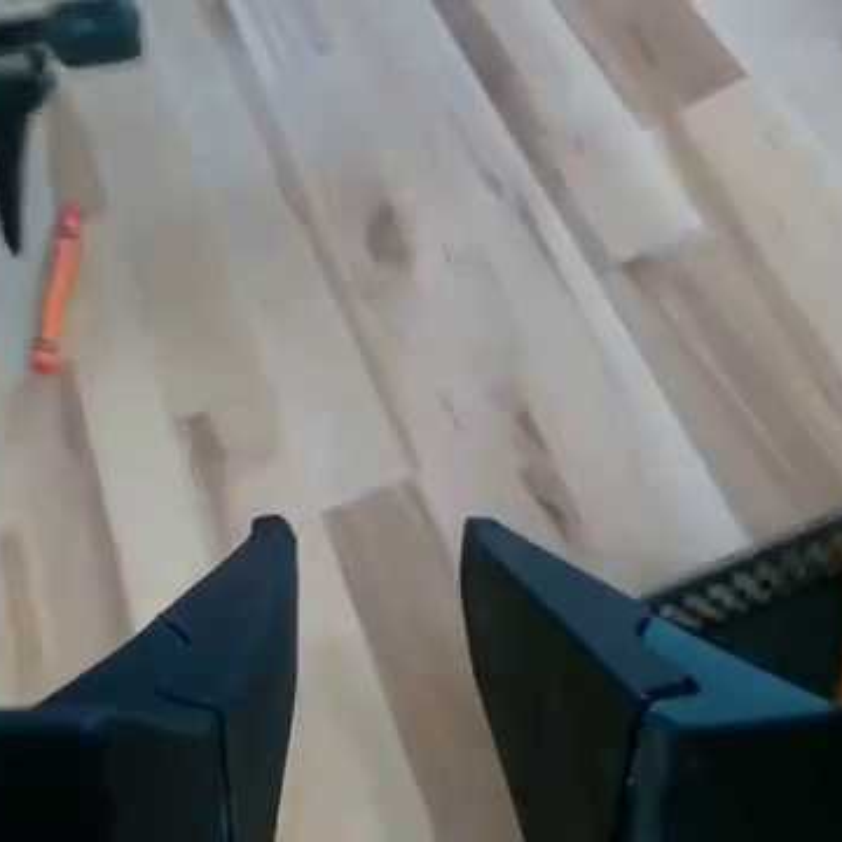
The left/right gap between the gripper fingers and the black bin at (x=777, y=627) measures 13 cm right.
Counting only the direction the gripper points, the black bin at (x=777, y=627) is ahead of the jaw tips by 10 cm.
